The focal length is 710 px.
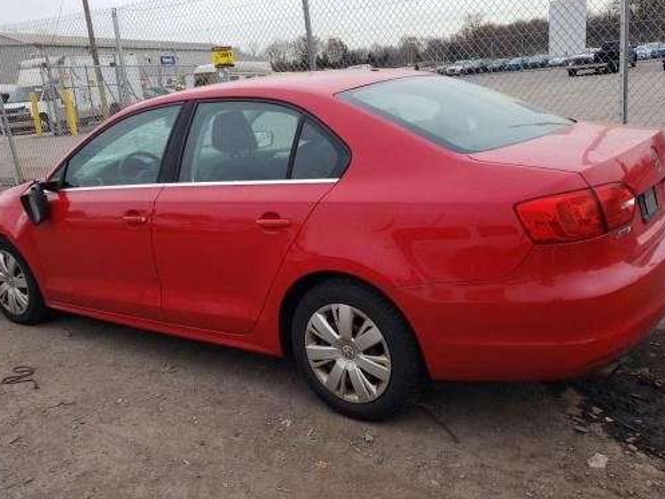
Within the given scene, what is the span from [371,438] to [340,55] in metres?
4.76

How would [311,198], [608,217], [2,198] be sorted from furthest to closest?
[2,198] > [311,198] > [608,217]

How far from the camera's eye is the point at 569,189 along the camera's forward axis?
2.64 m

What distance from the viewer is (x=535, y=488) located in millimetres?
2758

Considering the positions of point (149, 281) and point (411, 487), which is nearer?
point (411, 487)

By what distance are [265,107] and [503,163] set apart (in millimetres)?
1289

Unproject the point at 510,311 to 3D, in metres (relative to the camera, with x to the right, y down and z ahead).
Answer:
(0.68, 0.24, 2.72)

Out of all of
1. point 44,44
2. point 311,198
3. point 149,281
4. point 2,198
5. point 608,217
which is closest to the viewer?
point 608,217

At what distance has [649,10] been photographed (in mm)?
5636

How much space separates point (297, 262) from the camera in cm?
321

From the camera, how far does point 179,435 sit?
3371 millimetres

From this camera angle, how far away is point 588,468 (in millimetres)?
2852

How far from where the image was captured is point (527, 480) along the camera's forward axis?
111 inches

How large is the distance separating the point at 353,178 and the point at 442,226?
1.64ft

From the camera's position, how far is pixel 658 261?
116 inches

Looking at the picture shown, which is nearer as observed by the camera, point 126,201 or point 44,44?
point 126,201

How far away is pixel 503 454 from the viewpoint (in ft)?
9.88

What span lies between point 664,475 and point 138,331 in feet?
10.8

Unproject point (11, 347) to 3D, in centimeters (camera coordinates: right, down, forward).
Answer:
(-210, 64, 464)

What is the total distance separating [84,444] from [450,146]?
2175 mm

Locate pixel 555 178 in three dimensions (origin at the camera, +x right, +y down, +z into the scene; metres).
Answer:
(0.83, -0.26, 2.67)

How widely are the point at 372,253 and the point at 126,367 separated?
6.45 feet

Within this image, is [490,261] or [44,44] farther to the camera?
[44,44]
